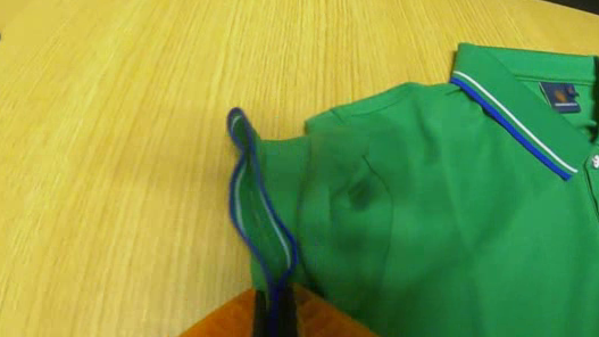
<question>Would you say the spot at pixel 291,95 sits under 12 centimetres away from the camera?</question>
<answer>no</answer>
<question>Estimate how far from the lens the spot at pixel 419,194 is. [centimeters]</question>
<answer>14.2</answer>
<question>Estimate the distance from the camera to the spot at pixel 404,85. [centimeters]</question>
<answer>16.6</answer>
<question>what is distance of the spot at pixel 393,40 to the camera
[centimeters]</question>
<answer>18.6</answer>
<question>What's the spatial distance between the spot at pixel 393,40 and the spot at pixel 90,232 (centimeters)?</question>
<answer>18.4</answer>
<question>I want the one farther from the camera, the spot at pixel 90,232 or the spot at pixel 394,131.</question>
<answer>spot at pixel 394,131</answer>
